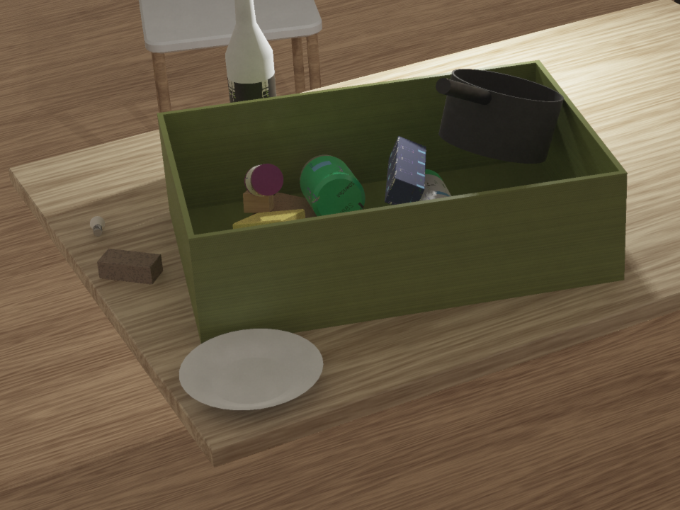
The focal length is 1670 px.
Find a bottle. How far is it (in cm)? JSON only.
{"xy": [263, 180], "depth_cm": 240.6}
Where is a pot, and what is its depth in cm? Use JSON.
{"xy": [499, 115], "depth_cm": 239.9}
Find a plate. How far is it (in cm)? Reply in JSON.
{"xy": [251, 369], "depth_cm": 220.5}
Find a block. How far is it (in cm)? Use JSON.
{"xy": [257, 203], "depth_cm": 251.4}
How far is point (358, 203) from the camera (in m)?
2.476
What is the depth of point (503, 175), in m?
2.637
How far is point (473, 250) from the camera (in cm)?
227.5
